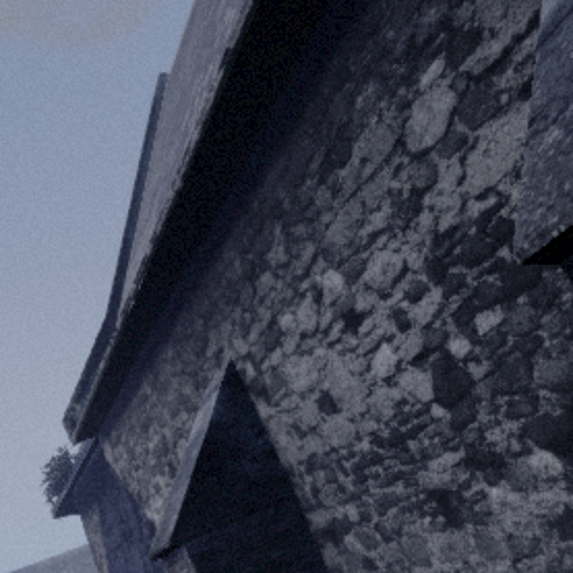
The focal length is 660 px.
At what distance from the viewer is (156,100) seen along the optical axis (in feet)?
43.2

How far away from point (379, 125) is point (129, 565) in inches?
418

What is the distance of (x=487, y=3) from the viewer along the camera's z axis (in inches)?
118

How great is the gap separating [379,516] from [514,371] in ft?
5.05

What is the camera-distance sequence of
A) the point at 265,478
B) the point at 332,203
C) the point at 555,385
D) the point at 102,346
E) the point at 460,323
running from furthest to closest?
the point at 102,346, the point at 265,478, the point at 332,203, the point at 460,323, the point at 555,385

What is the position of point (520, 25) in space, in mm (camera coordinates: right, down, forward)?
(892, -1045, 2918)

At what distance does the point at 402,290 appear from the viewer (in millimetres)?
3765

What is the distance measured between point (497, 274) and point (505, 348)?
35 cm

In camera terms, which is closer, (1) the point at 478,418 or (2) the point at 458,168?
(2) the point at 458,168

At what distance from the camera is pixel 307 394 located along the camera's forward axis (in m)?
4.71

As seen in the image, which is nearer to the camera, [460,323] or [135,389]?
[460,323]

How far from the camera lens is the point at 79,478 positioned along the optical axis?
538 inches

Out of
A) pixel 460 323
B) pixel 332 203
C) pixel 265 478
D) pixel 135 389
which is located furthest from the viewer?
pixel 135 389

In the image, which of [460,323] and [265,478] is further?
[265,478]

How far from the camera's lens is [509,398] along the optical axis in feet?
11.0

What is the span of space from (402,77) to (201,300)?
287cm

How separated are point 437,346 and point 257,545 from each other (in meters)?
2.19

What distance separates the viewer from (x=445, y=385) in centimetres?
366

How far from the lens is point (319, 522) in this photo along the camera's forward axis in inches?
194

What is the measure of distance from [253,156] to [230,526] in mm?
2652

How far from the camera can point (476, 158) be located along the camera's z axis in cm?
322

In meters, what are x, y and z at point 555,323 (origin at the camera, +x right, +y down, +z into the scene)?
(1.08, 0.16, 3.09)

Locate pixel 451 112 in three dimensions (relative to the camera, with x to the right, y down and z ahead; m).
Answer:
(0.71, -0.80, 3.27)
